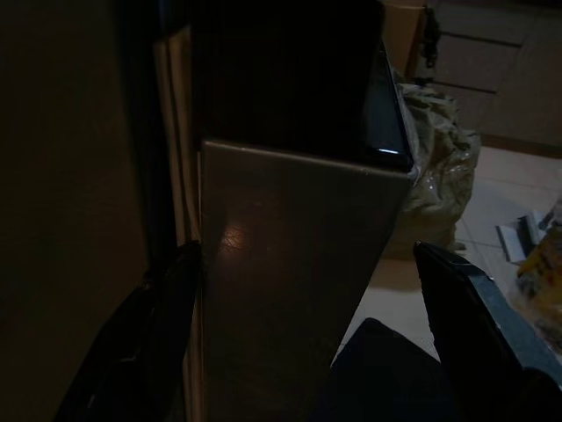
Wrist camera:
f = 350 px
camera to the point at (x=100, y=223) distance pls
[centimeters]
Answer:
10
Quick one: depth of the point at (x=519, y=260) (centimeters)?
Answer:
124
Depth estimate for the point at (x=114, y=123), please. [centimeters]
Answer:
8
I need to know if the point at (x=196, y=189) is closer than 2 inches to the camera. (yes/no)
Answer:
no
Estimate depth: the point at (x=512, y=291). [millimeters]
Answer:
1132
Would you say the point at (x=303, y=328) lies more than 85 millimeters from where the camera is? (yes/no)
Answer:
yes
